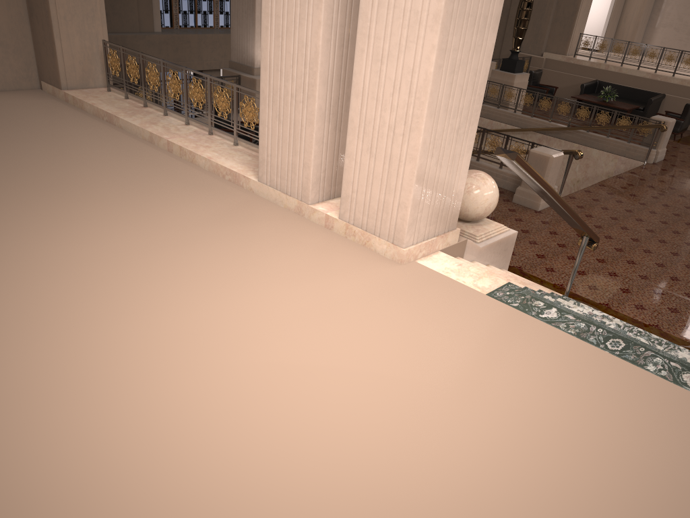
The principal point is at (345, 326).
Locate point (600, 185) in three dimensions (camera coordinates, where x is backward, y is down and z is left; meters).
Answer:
(-10.24, -2.45, -4.40)

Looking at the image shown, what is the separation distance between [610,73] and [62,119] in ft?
47.7

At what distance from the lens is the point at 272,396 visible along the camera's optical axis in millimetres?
3074

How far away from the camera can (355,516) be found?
8.09 ft

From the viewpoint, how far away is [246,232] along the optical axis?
4.78 meters

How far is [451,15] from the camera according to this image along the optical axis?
374 centimetres

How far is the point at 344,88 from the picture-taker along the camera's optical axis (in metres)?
4.79

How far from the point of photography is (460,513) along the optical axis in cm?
254

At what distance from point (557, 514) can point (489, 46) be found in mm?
3203

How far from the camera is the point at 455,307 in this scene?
406cm

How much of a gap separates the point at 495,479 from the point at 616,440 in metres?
0.78

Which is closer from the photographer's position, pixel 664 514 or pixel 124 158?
pixel 664 514

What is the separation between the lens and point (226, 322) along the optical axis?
3.62m

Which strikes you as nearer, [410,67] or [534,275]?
[410,67]

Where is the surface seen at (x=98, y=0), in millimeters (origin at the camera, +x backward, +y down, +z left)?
(-7518, -4136, 3128)

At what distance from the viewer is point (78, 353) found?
127 inches

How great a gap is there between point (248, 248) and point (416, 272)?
50.7 inches

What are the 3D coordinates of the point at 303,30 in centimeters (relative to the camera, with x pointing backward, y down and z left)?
(-449, -224, 31)

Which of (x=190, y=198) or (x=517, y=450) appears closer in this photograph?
(x=517, y=450)

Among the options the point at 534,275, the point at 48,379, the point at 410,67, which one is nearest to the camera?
the point at 48,379

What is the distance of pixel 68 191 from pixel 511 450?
4287 mm

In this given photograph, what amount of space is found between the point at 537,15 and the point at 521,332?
648 inches

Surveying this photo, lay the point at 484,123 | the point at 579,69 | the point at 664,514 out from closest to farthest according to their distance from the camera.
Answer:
the point at 664,514
the point at 484,123
the point at 579,69
